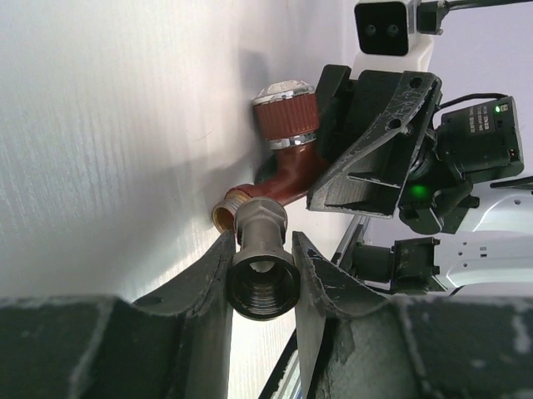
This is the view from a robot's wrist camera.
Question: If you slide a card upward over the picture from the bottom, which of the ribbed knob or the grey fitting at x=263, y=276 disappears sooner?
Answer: The grey fitting

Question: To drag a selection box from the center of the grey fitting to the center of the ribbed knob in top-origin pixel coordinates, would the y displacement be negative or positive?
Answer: Negative

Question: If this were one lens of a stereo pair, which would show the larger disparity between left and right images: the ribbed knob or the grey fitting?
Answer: The grey fitting

